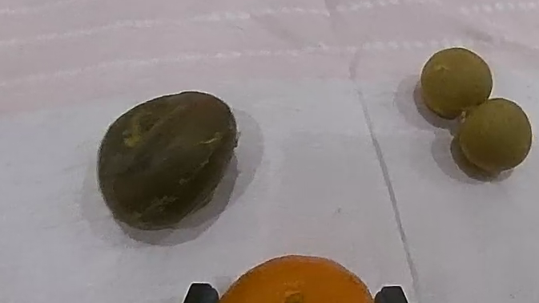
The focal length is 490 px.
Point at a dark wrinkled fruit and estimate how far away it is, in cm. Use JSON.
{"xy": [164, 157], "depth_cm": 11.9}
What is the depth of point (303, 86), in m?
0.167
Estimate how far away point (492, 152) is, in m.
0.146
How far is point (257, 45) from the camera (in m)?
0.174
